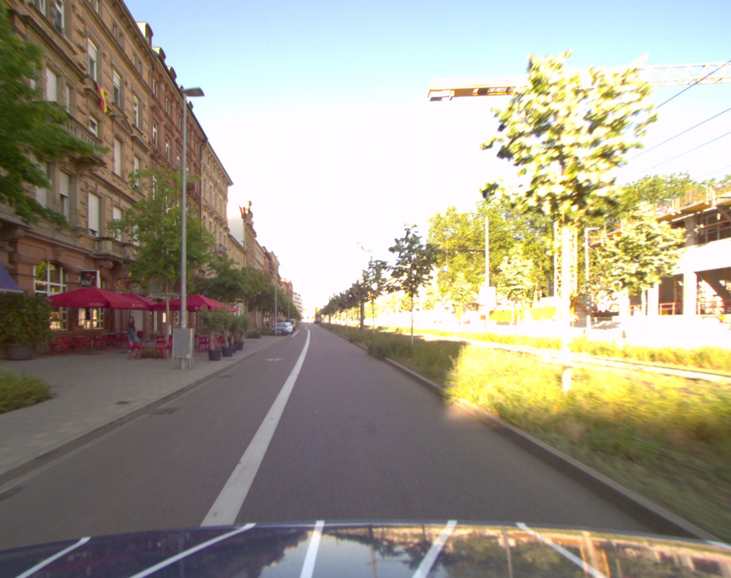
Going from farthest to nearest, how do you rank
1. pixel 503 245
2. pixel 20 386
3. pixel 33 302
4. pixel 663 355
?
pixel 503 245, pixel 663 355, pixel 33 302, pixel 20 386

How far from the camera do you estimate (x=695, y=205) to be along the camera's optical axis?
113ft

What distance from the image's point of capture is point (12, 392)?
5.73m

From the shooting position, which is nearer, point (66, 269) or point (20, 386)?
point (20, 386)

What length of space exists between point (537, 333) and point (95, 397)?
84.4ft

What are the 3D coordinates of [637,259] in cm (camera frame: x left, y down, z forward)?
(-1149, -116, 1861)

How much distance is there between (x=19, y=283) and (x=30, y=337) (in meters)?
2.36

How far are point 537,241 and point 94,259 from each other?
65162 millimetres

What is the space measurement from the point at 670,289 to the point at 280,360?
46.5 meters

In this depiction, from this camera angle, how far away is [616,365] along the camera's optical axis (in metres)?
15.2

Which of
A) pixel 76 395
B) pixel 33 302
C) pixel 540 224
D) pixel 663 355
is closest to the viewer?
pixel 76 395

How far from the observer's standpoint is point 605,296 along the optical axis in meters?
81.7

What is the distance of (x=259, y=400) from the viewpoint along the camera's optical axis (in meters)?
8.09

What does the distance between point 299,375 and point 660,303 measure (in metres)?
40.6

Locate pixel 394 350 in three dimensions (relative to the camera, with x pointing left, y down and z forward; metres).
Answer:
(-0.98, 2.42, 15.21)

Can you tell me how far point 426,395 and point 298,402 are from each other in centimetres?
272

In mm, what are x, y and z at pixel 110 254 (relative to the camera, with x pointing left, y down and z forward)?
(12637, -1686, 18040)

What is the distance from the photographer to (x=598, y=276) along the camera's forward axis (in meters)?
76.0

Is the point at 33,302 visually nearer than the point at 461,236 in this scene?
Yes

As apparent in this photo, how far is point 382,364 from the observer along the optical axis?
14.0 meters

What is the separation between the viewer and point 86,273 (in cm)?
1603

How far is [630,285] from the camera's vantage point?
18.4 m

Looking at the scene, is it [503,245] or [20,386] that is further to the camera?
[503,245]
